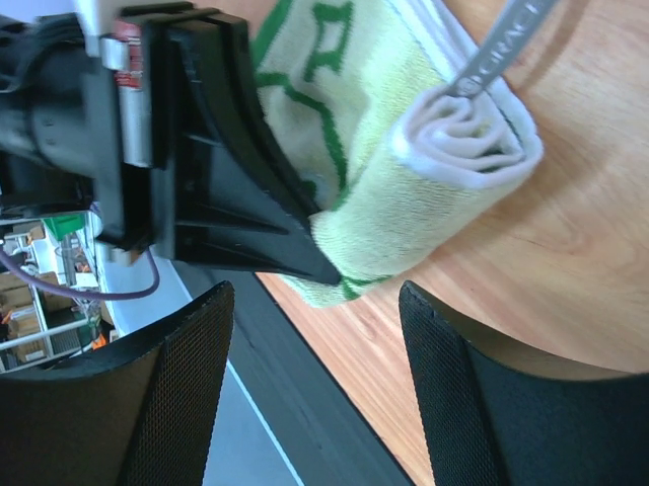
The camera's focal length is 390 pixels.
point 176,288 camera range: 46.7 centimeters
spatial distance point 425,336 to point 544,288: 5.8 centimeters
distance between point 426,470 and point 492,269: 12.4 centimeters
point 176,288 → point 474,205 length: 41.4 centimeters
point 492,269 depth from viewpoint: 15.7 centimeters
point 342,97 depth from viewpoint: 17.7 centimeters
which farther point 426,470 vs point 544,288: point 426,470
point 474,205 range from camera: 12.1 centimeters
